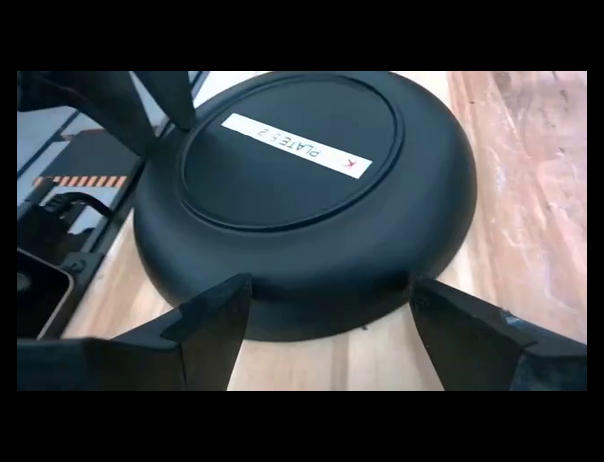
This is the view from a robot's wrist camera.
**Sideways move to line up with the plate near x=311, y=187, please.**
left 7 mm

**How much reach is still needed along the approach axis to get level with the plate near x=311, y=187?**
about 29 mm

